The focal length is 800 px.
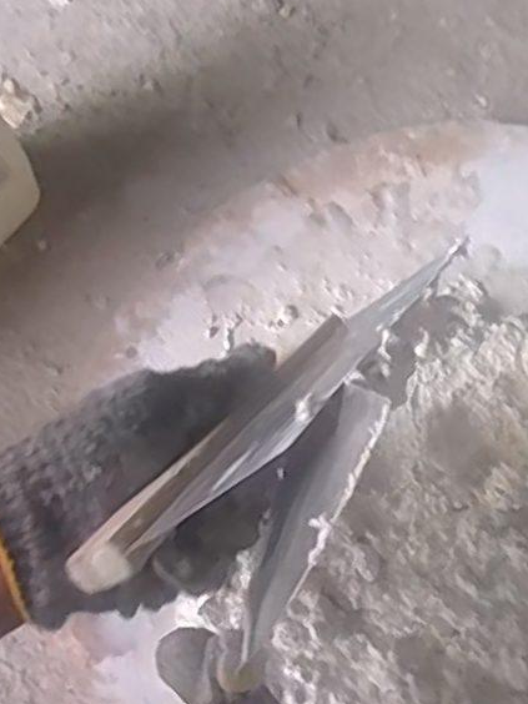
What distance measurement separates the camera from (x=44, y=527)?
31.2 centimetres

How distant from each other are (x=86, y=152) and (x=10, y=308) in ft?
0.510

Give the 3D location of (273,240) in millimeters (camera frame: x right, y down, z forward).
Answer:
(11, -85, 648)

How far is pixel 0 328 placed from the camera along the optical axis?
65.8 centimetres

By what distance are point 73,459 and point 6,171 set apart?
38.9 cm

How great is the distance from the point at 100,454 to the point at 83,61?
0.554m

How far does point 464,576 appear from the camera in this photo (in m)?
0.463

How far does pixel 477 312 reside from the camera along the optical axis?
562 millimetres

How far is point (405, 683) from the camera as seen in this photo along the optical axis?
450mm

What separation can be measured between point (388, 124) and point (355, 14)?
13.4cm

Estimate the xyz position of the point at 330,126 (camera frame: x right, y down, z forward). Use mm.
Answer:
(60, -187, 702)

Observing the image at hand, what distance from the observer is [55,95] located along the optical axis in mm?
768

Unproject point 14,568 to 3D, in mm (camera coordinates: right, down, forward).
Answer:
(-92, 83, 313)

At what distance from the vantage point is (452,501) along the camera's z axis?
48.8 cm

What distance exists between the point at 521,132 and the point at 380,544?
1.208 ft

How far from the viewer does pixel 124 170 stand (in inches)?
28.15

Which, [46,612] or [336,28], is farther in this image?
[336,28]

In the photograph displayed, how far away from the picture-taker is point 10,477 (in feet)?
1.037

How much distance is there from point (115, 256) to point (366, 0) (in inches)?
13.04
